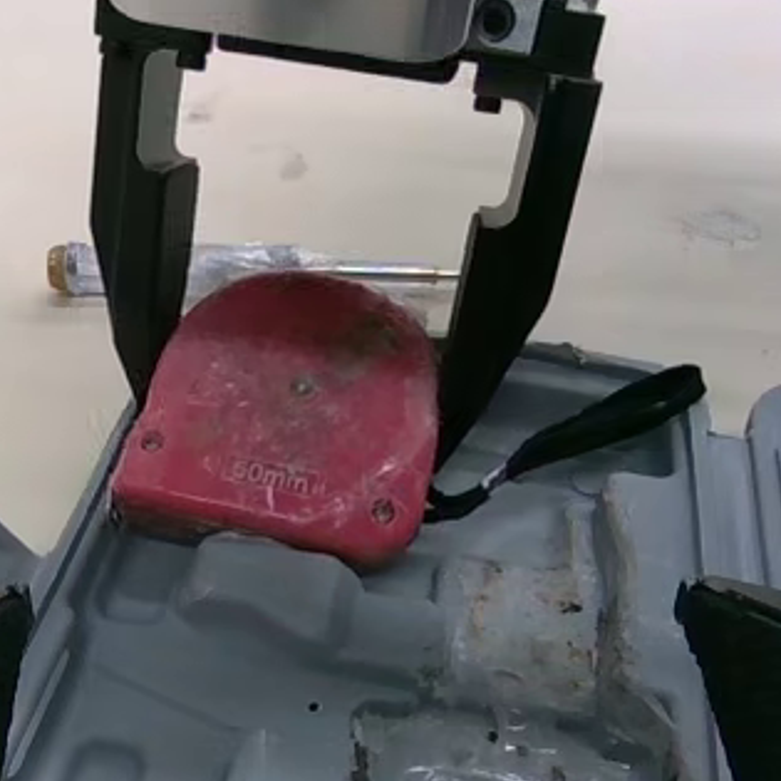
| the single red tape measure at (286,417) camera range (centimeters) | 18.5 |
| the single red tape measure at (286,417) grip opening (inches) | 2.2 |
